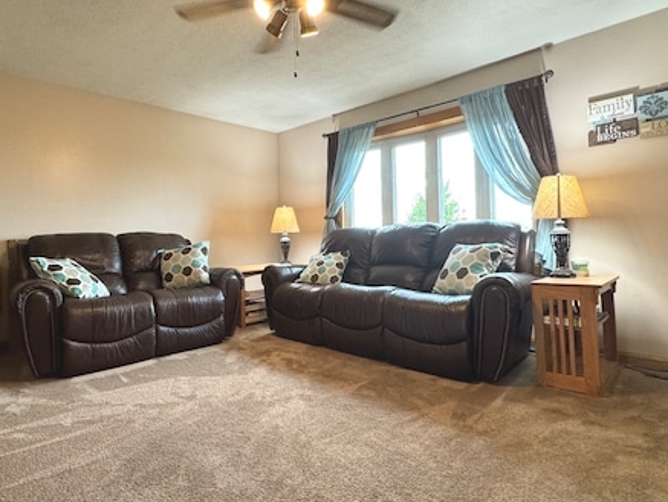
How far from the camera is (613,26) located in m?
2.92

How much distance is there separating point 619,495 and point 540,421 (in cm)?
56

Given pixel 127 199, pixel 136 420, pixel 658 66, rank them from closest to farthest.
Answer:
pixel 136 420, pixel 658 66, pixel 127 199

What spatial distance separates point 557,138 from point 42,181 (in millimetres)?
4346

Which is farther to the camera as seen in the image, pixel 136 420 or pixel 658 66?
pixel 658 66

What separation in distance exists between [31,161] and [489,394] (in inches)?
159

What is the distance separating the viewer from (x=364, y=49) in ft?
10.2

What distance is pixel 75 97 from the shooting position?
3.72 meters

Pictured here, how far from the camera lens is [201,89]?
151 inches

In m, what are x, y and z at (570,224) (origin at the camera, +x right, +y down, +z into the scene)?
(1.78, -0.22, 3.24)

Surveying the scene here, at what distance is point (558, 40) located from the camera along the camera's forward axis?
10.2 feet

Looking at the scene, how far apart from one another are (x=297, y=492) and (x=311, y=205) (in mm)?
3917

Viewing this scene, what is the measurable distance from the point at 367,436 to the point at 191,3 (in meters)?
2.54

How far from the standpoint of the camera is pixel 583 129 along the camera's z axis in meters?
3.11

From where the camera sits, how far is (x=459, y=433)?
193cm

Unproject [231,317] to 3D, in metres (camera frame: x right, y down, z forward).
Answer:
(-0.91, 0.57, 3.62)

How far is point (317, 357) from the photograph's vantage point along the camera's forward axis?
10.2ft

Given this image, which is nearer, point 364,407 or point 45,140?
point 364,407

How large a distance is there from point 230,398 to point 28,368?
5.57 feet

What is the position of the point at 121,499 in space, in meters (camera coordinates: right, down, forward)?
(-0.74, 0.85, 1.45)

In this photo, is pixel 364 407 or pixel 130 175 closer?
pixel 364 407

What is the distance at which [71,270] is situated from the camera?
302 cm

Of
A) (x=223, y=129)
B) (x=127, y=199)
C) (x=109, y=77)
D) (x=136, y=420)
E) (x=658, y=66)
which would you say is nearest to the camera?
(x=136, y=420)
